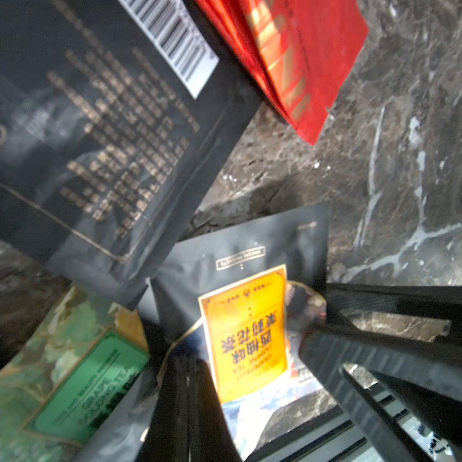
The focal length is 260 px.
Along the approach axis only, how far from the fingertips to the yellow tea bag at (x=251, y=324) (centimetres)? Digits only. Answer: 0.9
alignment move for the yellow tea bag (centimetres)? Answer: right by 2.2; up by 1.3
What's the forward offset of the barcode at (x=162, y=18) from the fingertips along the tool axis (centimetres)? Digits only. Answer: 2.0
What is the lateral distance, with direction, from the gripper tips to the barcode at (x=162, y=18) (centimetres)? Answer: left by 0.8
